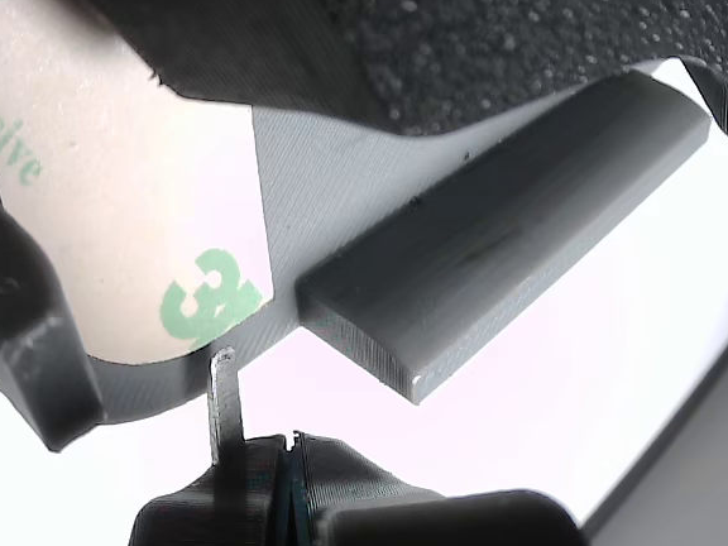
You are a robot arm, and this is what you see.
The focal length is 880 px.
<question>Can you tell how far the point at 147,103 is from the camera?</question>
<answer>about 8.2 centimeters</answer>
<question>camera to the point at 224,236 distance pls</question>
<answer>about 9.6 centimeters</answer>
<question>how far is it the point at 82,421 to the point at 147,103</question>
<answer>about 3.2 centimeters</answer>
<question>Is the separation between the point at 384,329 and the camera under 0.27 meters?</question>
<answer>yes</answer>
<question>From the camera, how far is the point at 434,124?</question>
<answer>about 6.4 centimeters</answer>
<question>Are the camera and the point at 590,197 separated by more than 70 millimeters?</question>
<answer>yes</answer>
